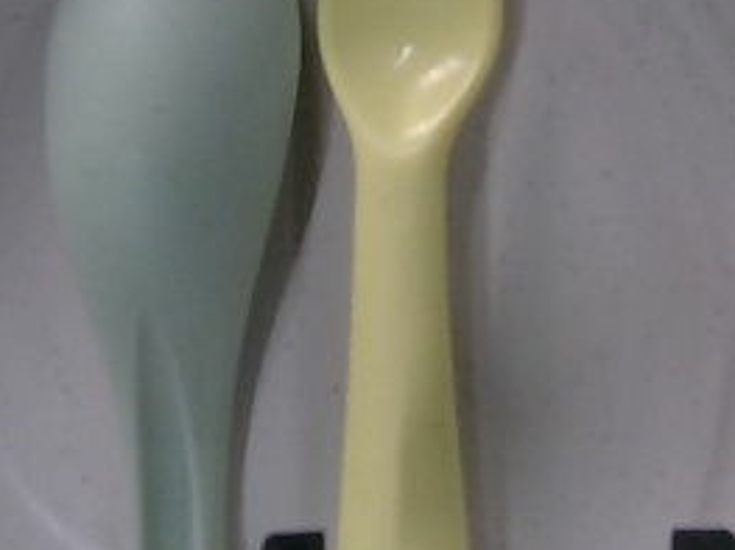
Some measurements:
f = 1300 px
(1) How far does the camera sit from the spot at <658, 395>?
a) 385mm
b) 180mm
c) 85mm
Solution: b)
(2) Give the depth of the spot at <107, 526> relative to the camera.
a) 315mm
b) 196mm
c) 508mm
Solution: b)
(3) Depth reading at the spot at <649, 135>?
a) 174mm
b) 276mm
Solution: a)
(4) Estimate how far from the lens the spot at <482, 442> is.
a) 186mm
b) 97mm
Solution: a)
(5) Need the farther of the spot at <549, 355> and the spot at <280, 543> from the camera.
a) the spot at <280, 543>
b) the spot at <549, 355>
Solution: b)
